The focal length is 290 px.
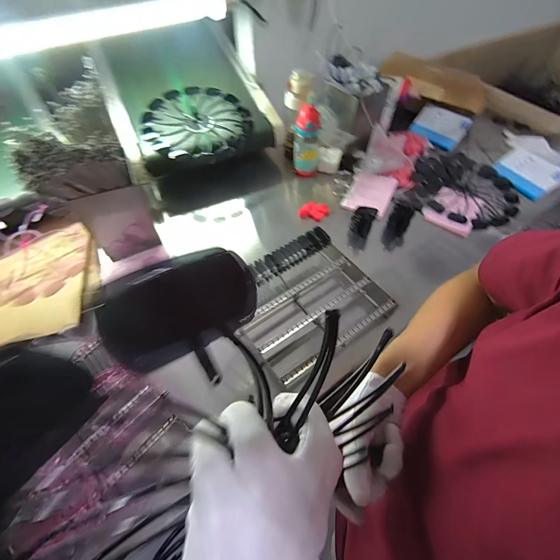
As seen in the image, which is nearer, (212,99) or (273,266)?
(273,266)

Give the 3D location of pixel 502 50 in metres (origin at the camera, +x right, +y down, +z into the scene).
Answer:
(1.205, -1.247, 1.606)

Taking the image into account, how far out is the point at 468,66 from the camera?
162.6 cm

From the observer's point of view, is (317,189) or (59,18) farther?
(59,18)

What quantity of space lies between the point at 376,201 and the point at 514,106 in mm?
794

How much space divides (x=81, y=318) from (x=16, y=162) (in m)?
0.34

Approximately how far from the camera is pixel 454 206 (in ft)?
2.90

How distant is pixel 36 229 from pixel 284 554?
89.7 centimetres

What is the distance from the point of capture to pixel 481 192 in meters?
0.93

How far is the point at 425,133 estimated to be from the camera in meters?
1.09

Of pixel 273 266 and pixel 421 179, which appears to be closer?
pixel 273 266

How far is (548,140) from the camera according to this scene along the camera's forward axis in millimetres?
1087

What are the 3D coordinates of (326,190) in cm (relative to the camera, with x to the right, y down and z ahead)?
(15.9, -31.0, 100.8)

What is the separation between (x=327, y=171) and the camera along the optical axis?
99.1 cm

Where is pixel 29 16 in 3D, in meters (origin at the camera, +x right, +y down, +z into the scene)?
(-1.013, -1.067, 1.169)

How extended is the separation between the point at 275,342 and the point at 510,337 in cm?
40.0

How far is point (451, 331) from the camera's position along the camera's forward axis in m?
0.38

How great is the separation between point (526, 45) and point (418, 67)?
106.8cm

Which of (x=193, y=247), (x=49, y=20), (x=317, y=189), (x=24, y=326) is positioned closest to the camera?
(x=24, y=326)

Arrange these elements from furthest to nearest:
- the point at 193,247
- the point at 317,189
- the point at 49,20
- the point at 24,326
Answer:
1. the point at 49,20
2. the point at 317,189
3. the point at 193,247
4. the point at 24,326

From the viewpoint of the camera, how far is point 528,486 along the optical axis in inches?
7.38

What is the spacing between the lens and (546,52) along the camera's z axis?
169.5 centimetres

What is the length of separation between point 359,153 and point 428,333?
86.0 centimetres
